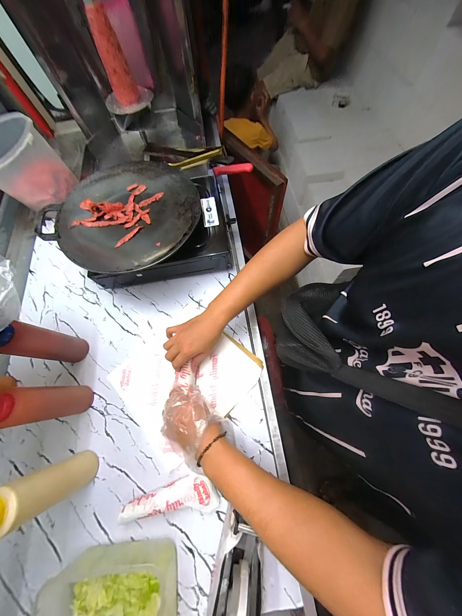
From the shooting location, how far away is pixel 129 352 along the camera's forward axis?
50.1 cm

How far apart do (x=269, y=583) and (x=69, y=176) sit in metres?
1.09

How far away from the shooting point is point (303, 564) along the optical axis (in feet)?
0.77

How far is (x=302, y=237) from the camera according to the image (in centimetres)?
35.6

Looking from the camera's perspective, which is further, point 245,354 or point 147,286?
point 147,286

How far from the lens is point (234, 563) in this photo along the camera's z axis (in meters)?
0.31

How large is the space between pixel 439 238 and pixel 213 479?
42.2 cm

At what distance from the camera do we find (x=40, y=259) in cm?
61.7

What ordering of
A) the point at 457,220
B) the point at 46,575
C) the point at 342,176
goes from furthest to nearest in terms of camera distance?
the point at 342,176, the point at 46,575, the point at 457,220

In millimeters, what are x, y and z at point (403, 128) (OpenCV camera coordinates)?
(936, -974, 1110)

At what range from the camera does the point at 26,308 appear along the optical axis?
21.88 inches

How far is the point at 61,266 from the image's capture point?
599 mm

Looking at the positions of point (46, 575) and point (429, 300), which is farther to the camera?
point (46, 575)

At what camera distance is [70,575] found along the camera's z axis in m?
0.31

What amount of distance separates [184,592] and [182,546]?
0.189ft

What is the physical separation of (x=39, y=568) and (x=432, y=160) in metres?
0.83

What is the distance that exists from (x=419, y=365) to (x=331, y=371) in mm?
99

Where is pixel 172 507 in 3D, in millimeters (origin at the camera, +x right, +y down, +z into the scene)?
(-105, 358, 368)

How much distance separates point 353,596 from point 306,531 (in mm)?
58

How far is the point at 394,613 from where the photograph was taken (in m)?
0.20

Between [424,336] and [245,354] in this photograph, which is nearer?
[424,336]

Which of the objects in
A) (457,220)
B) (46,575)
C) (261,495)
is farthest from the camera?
(46,575)

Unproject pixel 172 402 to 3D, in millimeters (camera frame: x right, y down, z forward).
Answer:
(-111, 177, 385)
